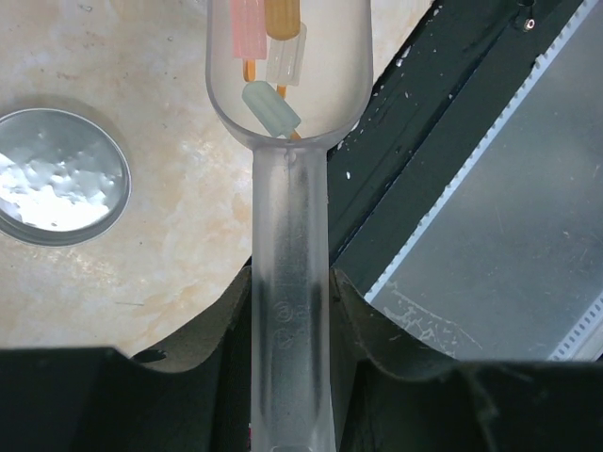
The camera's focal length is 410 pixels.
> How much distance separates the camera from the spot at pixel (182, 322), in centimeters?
32.1
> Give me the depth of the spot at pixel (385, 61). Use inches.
12.2
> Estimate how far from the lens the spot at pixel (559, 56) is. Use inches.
14.6
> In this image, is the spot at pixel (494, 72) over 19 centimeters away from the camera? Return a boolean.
True
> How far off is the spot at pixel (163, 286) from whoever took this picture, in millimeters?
303
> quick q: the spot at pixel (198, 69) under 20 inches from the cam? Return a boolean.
True
